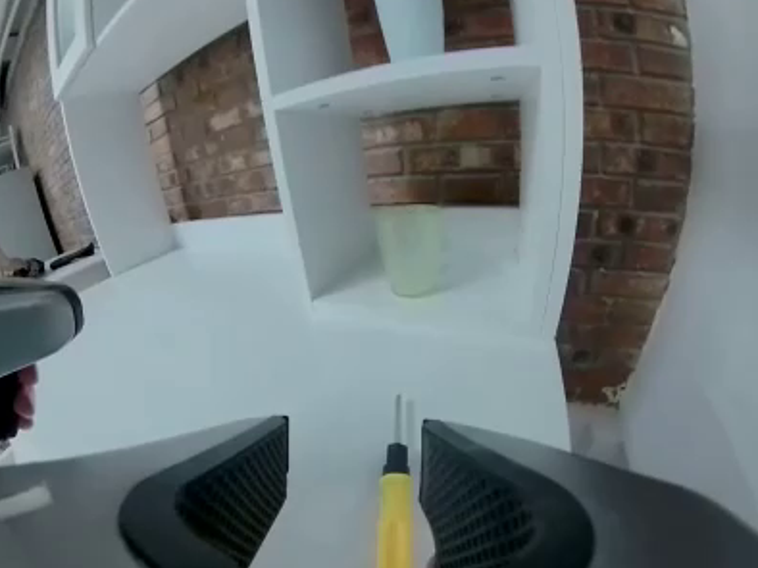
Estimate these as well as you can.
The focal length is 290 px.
**Question:** Tell me the distance from the camera to the pale green cup at (x=412, y=251). In cm, please. Format: JSON
**Answer:** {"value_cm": 32.3}

**Question:** Determine whether the pale green cup at (x=412, y=251) is narrower than 4.5 centimetres. Format: JSON
**Answer:** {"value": false}

**Question:** The pale green cup at (x=412, y=251) — how long is it in cm? Format: JSON
**Answer:** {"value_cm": 10.7}

